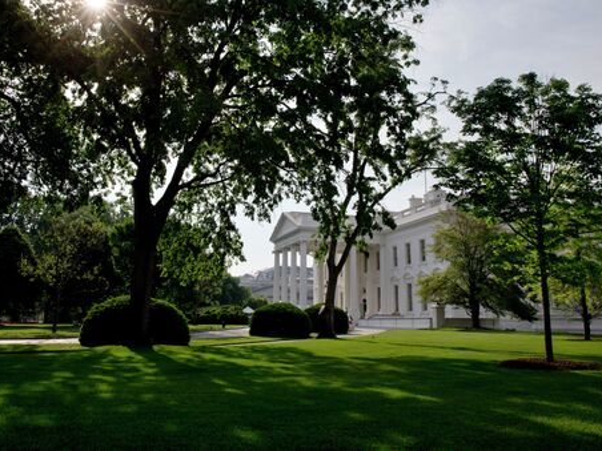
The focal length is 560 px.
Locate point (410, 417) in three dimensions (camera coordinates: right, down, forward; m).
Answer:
(1.24, 2.16, 6.38)

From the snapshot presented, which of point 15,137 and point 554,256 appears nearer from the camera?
point 554,256

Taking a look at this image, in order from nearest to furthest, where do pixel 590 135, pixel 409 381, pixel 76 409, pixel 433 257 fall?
1. pixel 76 409
2. pixel 409 381
3. pixel 590 135
4. pixel 433 257

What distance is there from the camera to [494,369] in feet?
39.9

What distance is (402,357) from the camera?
1523cm

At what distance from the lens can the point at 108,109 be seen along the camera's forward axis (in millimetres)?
15289

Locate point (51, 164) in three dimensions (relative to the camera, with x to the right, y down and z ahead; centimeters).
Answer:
(-778, -191, 1737)

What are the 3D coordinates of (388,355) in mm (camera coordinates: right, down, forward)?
(2418, 3622, 15680)

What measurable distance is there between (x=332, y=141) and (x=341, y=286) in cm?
5400

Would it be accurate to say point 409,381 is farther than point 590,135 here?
No

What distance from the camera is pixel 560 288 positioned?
89.5 ft

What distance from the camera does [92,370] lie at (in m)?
10.8

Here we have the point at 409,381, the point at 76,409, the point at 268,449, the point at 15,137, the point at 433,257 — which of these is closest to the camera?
the point at 268,449

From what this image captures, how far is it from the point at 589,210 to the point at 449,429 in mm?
8593

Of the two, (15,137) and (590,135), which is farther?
(15,137)

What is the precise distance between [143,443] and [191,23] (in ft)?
34.0

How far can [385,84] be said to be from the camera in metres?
15.1

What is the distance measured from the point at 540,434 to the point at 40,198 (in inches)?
741

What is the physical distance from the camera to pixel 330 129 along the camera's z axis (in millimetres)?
14801

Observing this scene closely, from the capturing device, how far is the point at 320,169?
15.3m

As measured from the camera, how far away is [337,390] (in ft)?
28.0

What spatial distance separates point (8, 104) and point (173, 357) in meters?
11.3

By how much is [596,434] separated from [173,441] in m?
4.16
